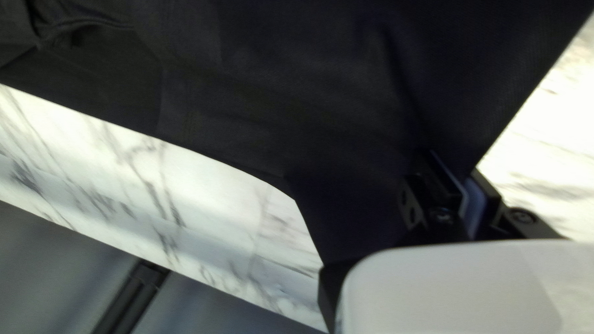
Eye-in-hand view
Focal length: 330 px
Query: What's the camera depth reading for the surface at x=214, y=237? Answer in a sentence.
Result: The surface at x=214, y=237 has a depth from the camera of 404 mm.
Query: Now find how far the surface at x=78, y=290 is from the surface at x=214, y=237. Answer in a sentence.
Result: The 3D distance between the surface at x=214, y=237 and the surface at x=78, y=290 comes to 272 mm.
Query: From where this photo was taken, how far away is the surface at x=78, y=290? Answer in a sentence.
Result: The surface at x=78, y=290 has a depth from the camera of 509 mm.
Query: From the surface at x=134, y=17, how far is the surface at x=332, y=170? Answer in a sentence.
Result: As the crow flies, the surface at x=134, y=17 to the surface at x=332, y=170 is 161 mm.
